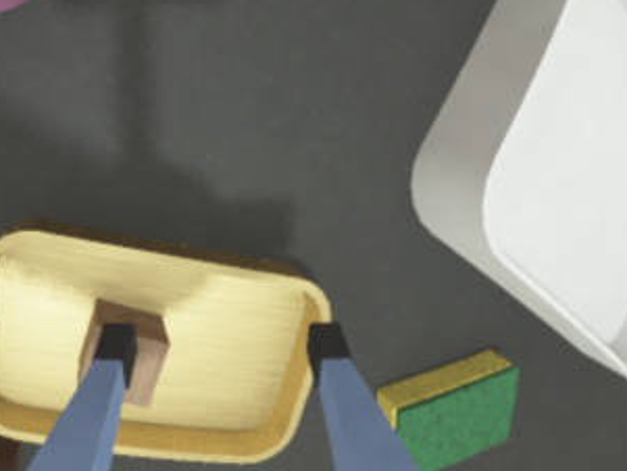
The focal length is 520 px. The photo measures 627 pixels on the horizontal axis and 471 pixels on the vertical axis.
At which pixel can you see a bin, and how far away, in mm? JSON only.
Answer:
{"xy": [590, 144], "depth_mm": 332}

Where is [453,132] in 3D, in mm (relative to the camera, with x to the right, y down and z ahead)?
(73, -52, 262)

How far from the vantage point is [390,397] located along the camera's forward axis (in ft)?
0.977

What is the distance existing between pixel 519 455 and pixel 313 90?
0.337 m

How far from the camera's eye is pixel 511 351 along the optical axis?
1.147 ft

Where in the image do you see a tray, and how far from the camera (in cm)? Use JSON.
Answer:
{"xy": [211, 321], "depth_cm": 25.5}

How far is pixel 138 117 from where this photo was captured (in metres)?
0.221

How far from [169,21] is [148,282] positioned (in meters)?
0.122

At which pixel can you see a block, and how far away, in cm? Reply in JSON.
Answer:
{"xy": [148, 346], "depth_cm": 21.1}

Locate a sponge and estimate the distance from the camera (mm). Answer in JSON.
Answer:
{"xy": [453, 409], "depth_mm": 297}

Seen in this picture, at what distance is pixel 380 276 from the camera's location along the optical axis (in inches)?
11.41

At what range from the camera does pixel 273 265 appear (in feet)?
0.833

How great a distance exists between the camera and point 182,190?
237 mm

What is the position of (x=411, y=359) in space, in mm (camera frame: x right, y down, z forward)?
(62, 76, 314)

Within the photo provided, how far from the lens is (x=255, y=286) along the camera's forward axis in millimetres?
259

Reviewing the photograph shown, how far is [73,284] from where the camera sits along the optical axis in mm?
224
